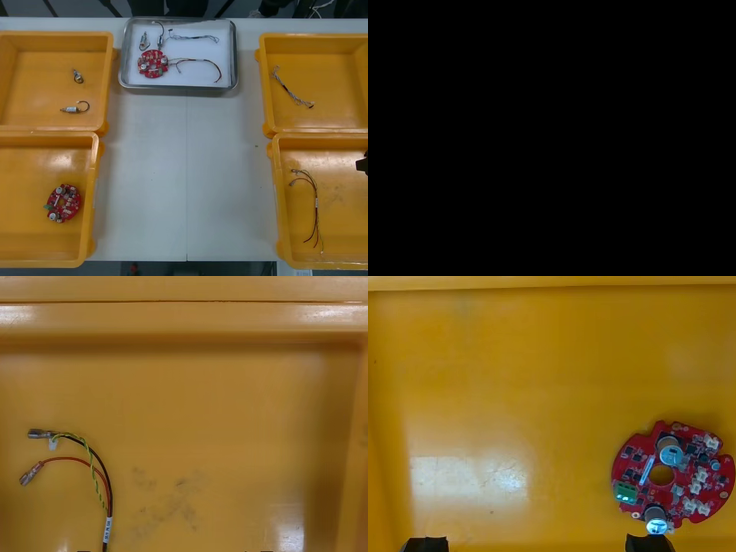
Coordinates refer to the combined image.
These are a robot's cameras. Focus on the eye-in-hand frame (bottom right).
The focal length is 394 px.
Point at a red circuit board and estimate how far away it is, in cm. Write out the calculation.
Position in the image: (694, 483)
Opposite edges: (618, 506), (720, 449)
Size in pixels = sqrt((720 - 618)^2 + (506 - 449)^2) = 117 px
Physical size ≈ 8.9 cm
Depth = focal length * physical size / size in pixels = 394 * 8.9 / 117 = 30.0 cm
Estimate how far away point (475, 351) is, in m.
0.27
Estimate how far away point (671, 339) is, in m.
0.27
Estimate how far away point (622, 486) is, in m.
0.30
